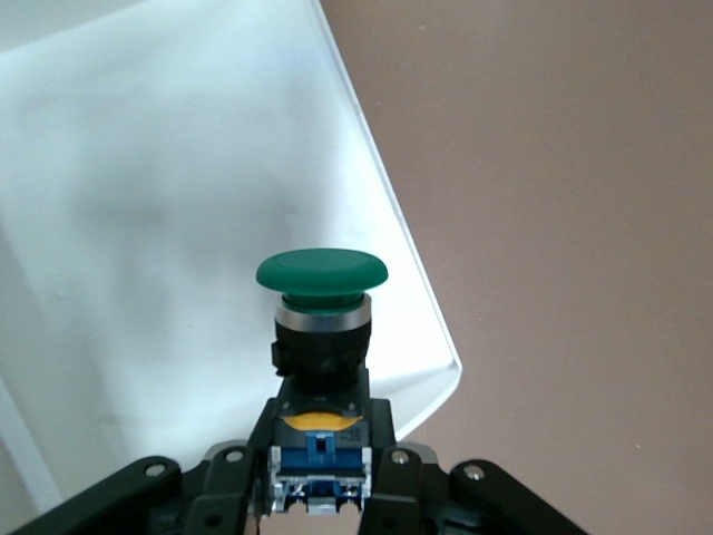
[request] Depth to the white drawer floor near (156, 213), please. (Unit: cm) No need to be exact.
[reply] 26 cm.
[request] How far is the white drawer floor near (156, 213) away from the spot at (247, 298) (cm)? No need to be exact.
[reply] 7 cm.
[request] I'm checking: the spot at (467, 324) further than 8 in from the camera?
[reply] Yes.
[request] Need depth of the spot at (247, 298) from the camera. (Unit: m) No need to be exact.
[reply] 0.26 m.
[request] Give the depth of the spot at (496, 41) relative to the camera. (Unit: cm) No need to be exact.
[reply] 32 cm.
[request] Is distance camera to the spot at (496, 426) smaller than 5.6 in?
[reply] No.
